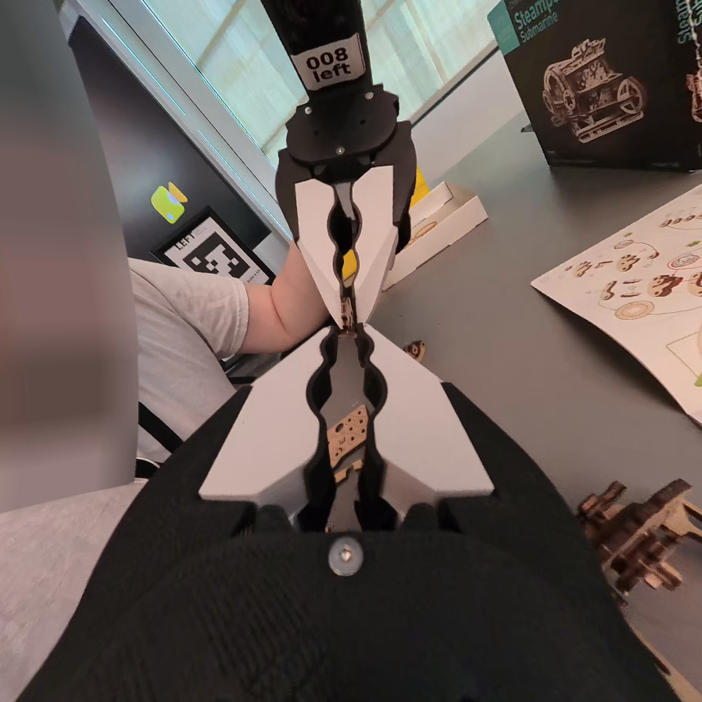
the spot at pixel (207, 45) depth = 2.2 m
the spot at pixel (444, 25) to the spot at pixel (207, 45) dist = 1.8 m
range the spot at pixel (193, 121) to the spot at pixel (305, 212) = 3.0 m
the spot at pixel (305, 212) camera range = 0.2 m
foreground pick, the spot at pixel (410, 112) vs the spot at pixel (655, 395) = the spot at pixel (655, 395)
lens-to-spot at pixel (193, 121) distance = 2.3 m
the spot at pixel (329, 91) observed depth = 0.2 m
